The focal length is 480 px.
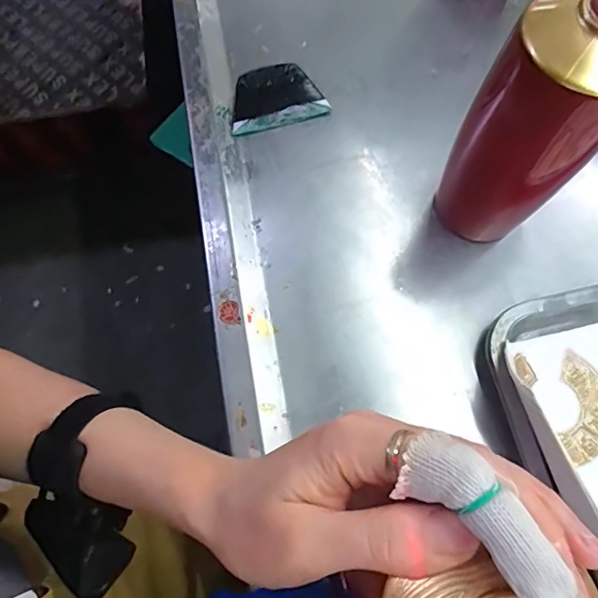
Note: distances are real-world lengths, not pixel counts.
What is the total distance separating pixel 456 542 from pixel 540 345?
0.808 feet

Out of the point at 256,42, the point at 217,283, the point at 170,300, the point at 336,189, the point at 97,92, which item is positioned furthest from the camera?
the point at 170,300

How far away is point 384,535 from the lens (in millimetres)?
164

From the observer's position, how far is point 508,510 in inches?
5.86

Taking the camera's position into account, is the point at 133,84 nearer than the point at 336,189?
No

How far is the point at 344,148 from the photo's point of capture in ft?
1.424

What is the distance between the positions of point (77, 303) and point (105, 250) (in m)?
0.139

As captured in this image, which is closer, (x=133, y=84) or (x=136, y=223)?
(x=133, y=84)

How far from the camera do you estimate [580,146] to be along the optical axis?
0.957 feet

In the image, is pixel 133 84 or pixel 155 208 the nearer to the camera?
pixel 133 84

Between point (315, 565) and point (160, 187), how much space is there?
122.6 centimetres

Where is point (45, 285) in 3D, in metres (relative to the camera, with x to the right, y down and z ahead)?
(-0.583, -0.031, 1.102)

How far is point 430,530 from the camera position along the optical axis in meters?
0.163

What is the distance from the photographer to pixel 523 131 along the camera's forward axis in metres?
0.302

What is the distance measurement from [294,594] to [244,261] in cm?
23.9

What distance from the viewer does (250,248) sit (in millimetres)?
397

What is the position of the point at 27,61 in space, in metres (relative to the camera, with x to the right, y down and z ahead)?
(-0.522, -0.456, 0.922)

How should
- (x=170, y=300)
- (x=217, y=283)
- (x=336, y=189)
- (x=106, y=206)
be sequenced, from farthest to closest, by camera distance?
(x=106, y=206) → (x=170, y=300) → (x=336, y=189) → (x=217, y=283)

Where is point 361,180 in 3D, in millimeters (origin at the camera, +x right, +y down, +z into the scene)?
(55, -105, 425)

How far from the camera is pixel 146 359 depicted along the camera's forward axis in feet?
3.690

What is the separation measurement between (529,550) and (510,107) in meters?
0.254

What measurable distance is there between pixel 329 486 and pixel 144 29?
1048mm

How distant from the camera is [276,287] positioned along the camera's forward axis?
1.261 feet
